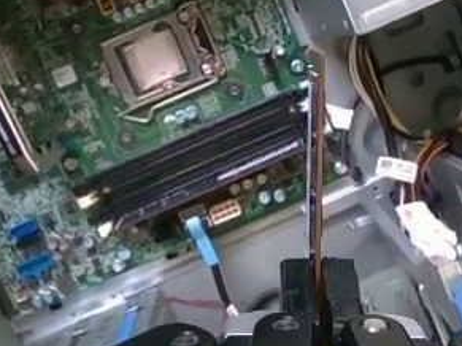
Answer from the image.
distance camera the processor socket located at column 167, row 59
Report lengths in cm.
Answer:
Around 39.4cm.
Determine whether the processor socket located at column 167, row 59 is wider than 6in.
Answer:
nope
